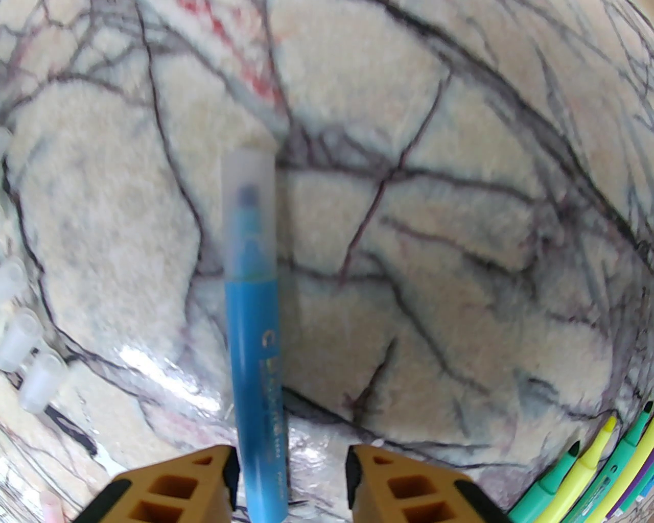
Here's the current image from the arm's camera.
If the camera had to face the translucent whitish cap located at <46, 373> squarely, which way would it rotate, right or left?
Answer:
Left.
If the gripper shifted slightly right, as seen from its camera, would its distance to the translucent whitish cap located at <46, 373> become larger or smaller?
Answer:
Larger.
